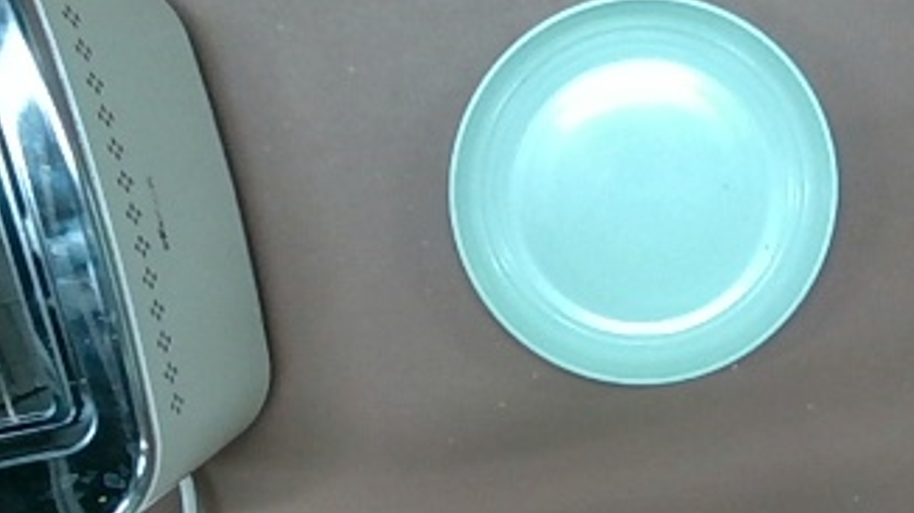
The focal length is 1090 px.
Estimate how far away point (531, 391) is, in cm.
59.9
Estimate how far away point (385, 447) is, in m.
0.604
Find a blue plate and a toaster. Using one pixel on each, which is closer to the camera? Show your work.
Blue plate: pixel (643, 152), depth ≈ 57.0 cm
Toaster: pixel (7, 96), depth ≈ 39.4 cm
Compare the depths: 39.4 < 57.0
Closer to the camera: toaster
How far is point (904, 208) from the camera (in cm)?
58.2
